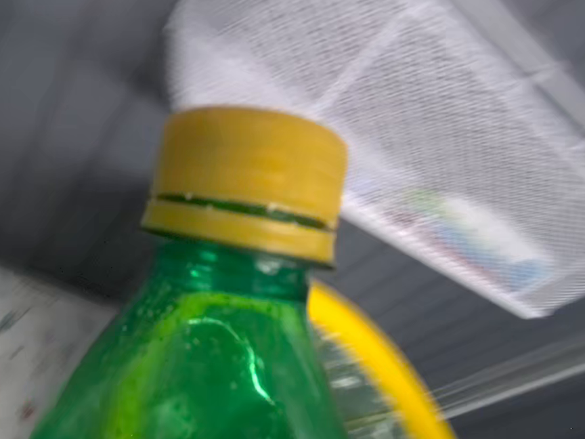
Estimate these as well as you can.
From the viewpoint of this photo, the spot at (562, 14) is 41.9 cm away.
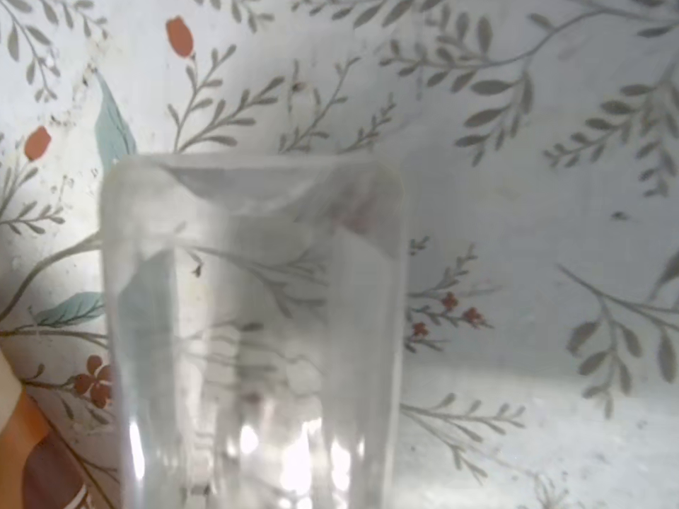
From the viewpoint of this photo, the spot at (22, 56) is 12.2 cm away.
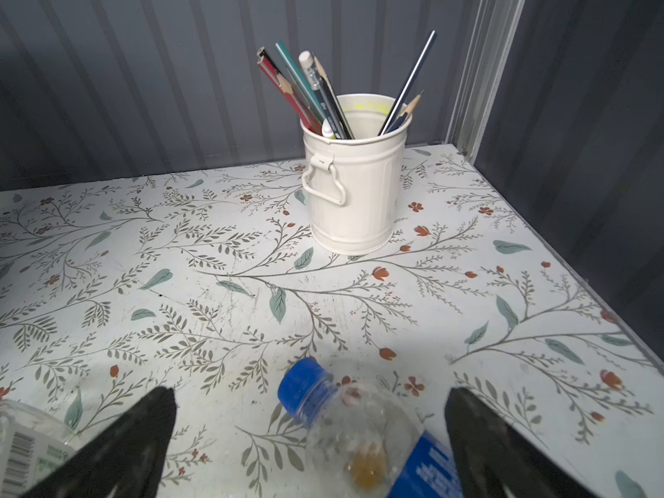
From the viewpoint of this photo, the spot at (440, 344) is 22.0 cm away.
